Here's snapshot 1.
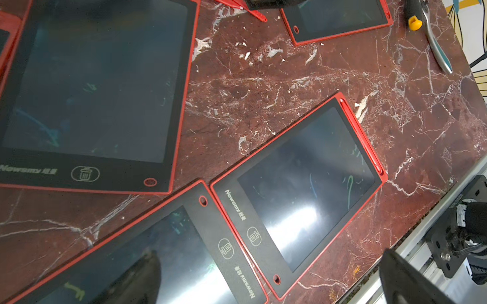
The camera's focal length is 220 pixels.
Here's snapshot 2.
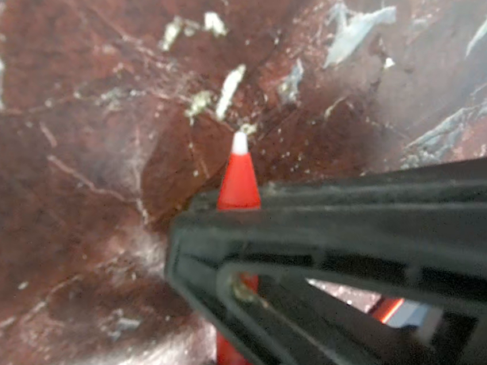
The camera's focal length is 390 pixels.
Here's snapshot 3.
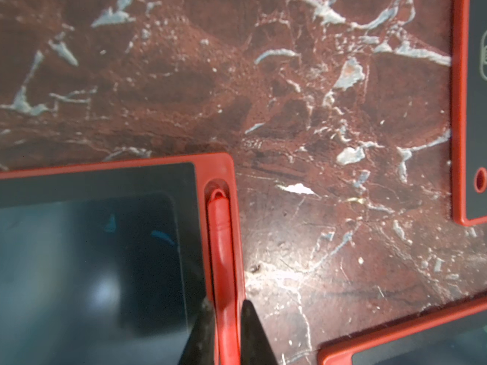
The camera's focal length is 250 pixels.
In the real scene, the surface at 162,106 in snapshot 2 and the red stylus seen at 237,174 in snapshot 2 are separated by 2.1 cm, point to point.
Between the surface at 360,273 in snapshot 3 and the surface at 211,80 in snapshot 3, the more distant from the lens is the surface at 360,273 in snapshot 3.
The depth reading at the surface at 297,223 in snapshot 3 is 11.2 cm.
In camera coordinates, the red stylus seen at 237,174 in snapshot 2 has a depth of 8.1 cm.
